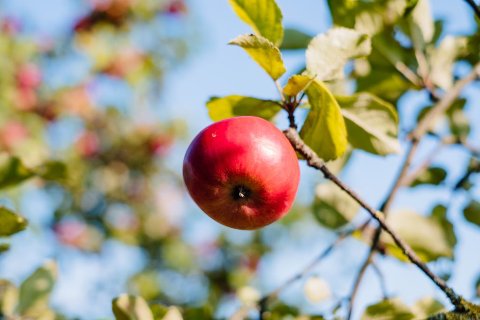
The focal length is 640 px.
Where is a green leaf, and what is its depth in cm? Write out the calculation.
Location: (324, 123)
Edge pixels: (315, 80), (331, 159)
Apparent span = √((331 − 315)² + (159 − 80)²) = 81 px
Real span ≈ 5.0 cm
Depth = focal length × real span / apparent span = 640 × 5.0 / 81 = 39.5 cm
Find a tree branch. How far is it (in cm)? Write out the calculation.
Location: (367, 207)
Edge pixels: (283, 131), (461, 303)
Apparent span = √((461 − 283)² + (303 − 131)²) = 248 px
Real span ≈ 14.4 cm
Depth = focal length × real span / apparent span = 640 × 14.4 / 248 = 37.2 cm
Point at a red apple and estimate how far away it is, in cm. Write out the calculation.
Location: (242, 172)
Edge pixels: (192, 142), (292, 203)
Apparent span = √((292 − 192)² + (203 − 142)²) = 117 px
Real span ≈ 6.9 cm
Depth = focal length × real span / apparent span = 640 × 6.9 / 117 = 37.7 cm
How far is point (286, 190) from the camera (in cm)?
38.2
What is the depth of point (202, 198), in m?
0.383
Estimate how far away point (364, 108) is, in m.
0.426
